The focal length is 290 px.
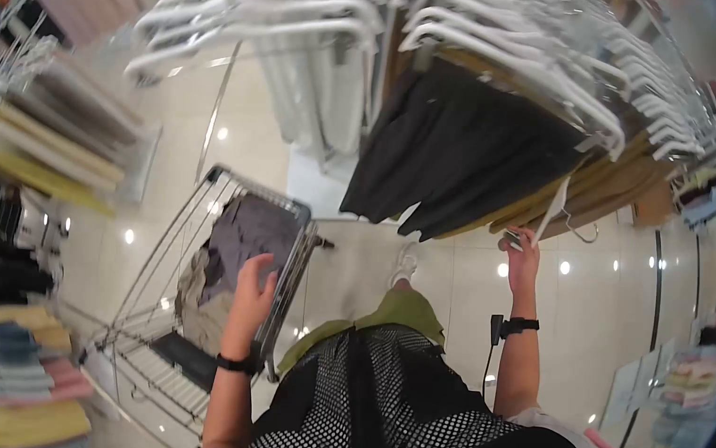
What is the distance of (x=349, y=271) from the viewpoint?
150.8cm

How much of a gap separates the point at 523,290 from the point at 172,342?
104.6cm

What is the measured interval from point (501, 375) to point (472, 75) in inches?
21.66

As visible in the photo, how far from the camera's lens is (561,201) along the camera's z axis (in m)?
0.457

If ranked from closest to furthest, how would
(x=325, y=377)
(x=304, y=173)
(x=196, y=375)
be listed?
(x=325, y=377), (x=196, y=375), (x=304, y=173)

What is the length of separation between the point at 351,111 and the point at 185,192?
1.178 meters

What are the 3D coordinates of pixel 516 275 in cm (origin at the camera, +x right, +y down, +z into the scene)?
(37.0, 12.1, 59.6)

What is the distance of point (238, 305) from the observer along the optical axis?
46.0 cm

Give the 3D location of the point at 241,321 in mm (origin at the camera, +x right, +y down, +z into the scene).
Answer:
(-193, 169, 447)

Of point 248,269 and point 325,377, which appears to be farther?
point 248,269

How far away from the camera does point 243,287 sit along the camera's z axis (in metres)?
0.481

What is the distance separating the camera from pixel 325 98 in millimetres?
1026

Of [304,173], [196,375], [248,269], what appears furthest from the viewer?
[304,173]

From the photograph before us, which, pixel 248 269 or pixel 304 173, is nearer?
pixel 248 269

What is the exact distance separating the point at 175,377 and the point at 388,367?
72.0 centimetres

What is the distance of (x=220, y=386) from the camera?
39.4 cm

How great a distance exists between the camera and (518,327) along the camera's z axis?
53.0cm

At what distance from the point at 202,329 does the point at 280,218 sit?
1.588 ft

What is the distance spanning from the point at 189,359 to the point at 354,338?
0.690m

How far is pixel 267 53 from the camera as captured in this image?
76.7 cm

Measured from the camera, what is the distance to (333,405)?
0.300 metres

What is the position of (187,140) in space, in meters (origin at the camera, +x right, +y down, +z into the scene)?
(-1.116, -0.540, 1.615)
